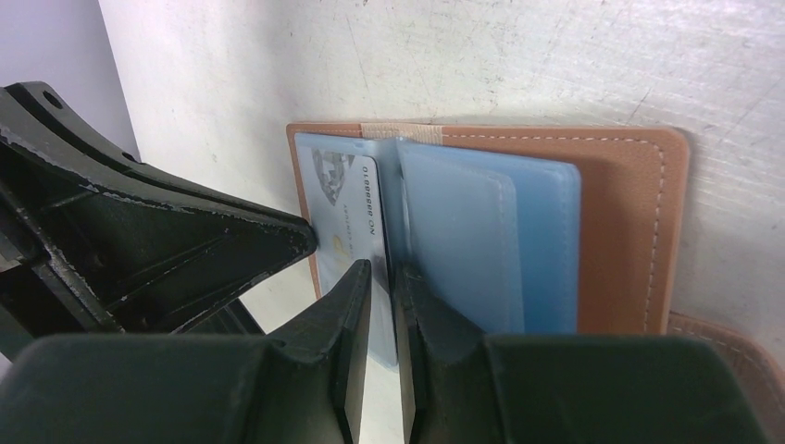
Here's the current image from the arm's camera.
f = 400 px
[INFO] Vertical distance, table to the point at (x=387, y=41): 0.0 cm
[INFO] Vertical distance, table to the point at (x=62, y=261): 10.1 cm
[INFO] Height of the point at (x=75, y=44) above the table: 2.8 cm
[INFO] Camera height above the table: 9.4 cm
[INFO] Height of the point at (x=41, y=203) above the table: 10.0 cm
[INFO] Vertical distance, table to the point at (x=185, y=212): 6.0 cm
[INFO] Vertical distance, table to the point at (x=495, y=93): 0.0 cm
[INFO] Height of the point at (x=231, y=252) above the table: 4.8 cm
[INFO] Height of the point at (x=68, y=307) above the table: 10.4 cm
